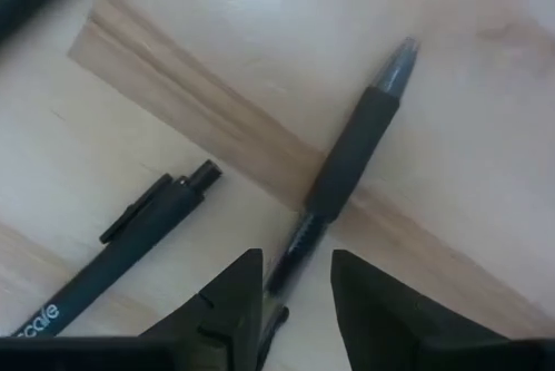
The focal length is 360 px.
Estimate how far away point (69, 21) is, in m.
0.099
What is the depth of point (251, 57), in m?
0.103
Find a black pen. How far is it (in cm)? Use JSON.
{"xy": [377, 107], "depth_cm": 10.7}
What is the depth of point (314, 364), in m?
0.128
